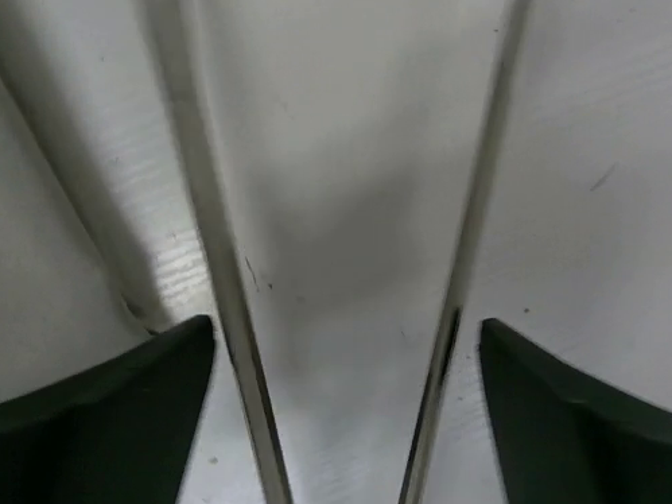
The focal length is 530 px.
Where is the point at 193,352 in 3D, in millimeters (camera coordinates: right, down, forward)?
(-37, 26, 138)

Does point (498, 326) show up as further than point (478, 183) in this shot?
No

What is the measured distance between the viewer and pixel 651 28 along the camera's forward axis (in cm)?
16.9

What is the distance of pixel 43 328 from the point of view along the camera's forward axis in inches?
6.56

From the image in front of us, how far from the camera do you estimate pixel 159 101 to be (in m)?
0.170

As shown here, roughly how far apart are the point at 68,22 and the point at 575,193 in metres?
0.171

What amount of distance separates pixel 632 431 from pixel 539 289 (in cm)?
11.5

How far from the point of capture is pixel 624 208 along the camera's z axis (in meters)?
0.176

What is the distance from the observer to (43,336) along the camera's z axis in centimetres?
16.7

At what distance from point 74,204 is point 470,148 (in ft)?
0.421

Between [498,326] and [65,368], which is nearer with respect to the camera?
[498,326]

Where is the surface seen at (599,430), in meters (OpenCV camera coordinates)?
(0.037, 0.025, 0.072)

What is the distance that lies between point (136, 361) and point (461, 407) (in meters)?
0.117

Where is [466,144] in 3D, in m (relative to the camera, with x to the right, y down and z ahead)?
(0.043, -0.035, 0.173)

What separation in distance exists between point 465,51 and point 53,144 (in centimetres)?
13.3

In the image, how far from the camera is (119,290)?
0.169 m

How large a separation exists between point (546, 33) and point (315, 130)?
0.082m

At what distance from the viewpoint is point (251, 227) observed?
17.5 centimetres

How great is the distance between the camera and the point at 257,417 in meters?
0.183

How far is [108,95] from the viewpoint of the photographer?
0.169m
